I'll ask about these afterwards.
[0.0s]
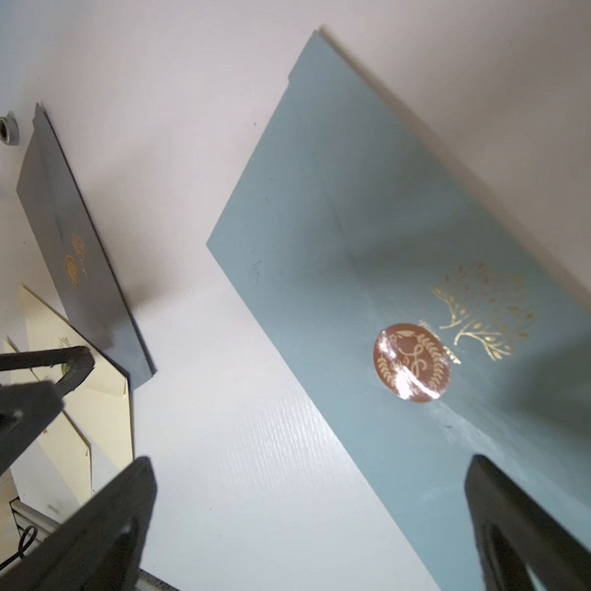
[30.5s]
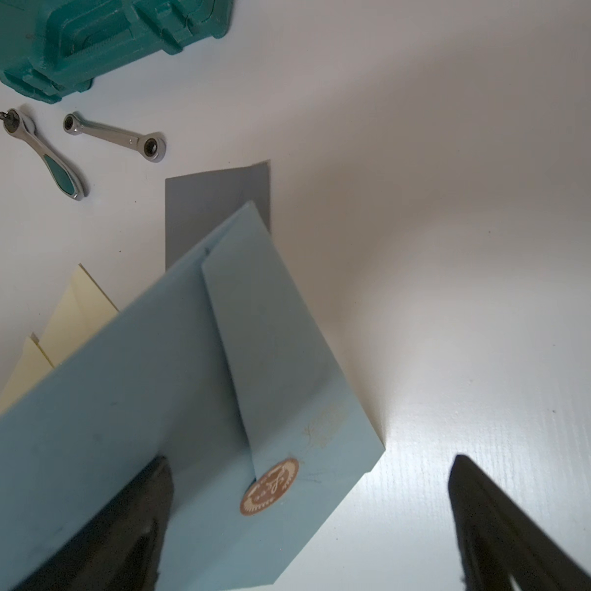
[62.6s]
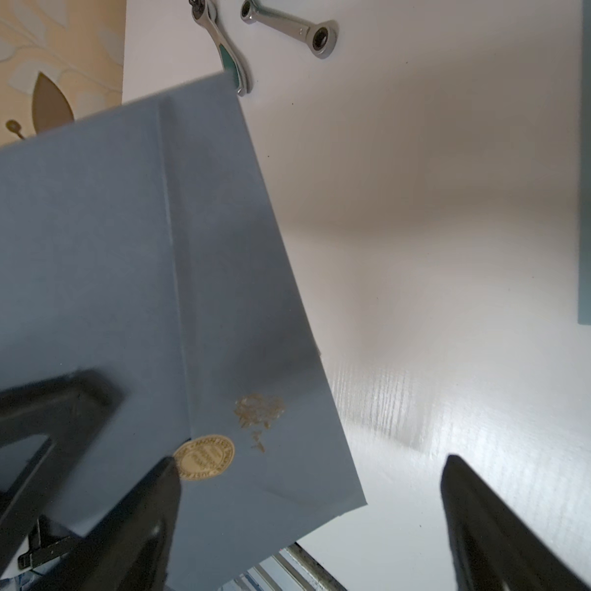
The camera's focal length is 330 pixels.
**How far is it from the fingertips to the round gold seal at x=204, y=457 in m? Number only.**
0.062

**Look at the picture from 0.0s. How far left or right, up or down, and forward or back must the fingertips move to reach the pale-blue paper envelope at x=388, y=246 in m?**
right by 0.031, up by 0.045 and forward by 0.059

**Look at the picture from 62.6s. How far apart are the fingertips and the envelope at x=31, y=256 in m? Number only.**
0.093

